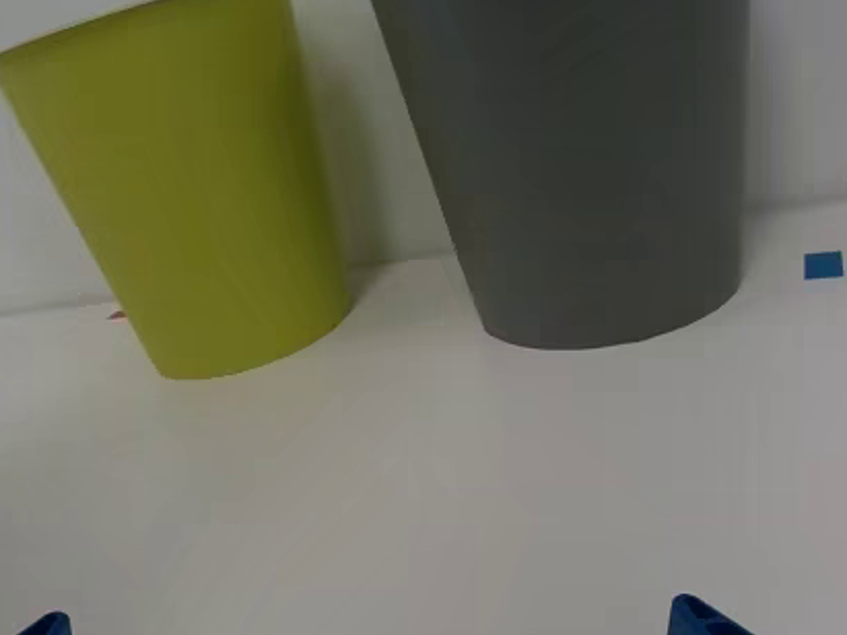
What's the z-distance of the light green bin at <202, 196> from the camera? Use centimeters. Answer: 48.7 cm
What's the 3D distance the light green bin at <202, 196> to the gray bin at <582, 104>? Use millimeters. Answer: 230 mm
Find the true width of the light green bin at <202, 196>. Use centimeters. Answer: 16.9 cm
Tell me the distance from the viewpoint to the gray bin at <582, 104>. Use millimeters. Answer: 374 mm
